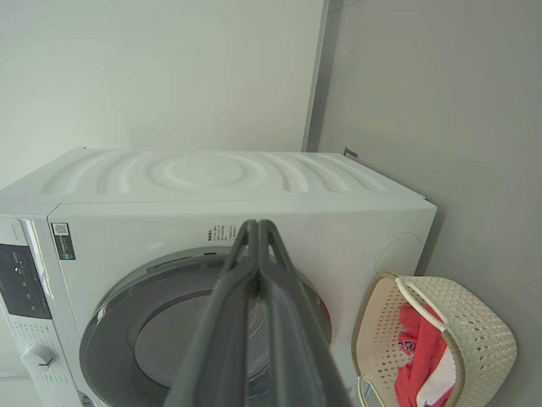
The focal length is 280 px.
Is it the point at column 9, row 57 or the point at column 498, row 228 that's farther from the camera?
The point at column 9, row 57
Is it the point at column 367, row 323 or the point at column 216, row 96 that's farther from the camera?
The point at column 216, row 96
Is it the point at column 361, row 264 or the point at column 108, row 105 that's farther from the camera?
The point at column 108, row 105
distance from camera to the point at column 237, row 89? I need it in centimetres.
75 centimeters
